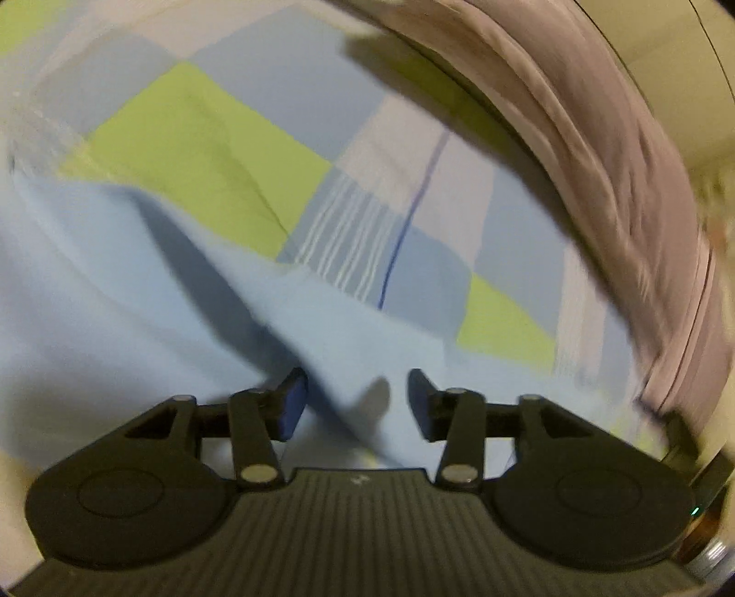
If you measured straight from point column 100, row 95 to the checked sheet near column 207, row 133 with a ruler, what would you get? Report lengths in centimeters. Leave out the unit. Not visible? Then just say "absent". -> 8.4
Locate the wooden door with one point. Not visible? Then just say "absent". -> absent
